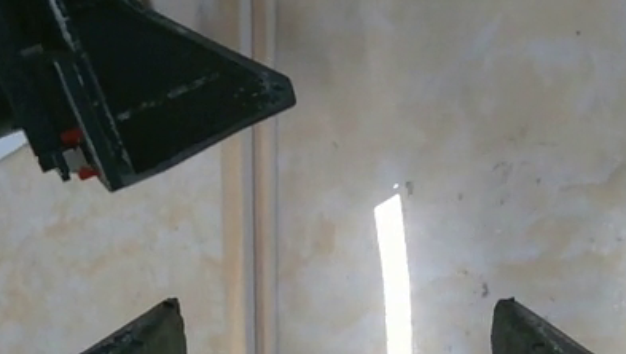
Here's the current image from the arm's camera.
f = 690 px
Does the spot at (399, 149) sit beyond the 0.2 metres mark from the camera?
Yes.

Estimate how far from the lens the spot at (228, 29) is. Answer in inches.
~14.5 inches.

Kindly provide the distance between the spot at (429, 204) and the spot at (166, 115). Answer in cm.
~12.1 centimetres.

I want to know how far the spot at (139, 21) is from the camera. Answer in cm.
~25.3 centimetres.

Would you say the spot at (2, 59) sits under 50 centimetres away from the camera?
Yes.

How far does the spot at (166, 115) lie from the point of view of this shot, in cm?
~25.9 centimetres.

